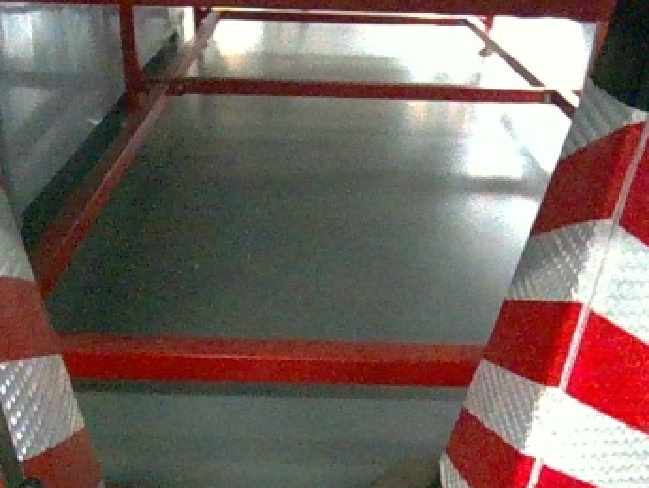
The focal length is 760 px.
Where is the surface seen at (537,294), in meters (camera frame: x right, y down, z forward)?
(0.167, 0.041, 0.601)

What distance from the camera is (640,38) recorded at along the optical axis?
51.1cm

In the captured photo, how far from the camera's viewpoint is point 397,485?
2.756 ft

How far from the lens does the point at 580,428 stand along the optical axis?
565 millimetres

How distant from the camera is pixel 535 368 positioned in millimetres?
585

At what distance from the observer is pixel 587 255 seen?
535mm

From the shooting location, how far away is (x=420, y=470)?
857 millimetres

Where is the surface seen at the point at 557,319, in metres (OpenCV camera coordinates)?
(0.172, 0.056, 0.561)

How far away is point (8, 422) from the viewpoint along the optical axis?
464 mm

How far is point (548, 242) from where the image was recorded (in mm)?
595

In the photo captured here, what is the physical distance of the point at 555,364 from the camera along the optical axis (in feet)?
1.833
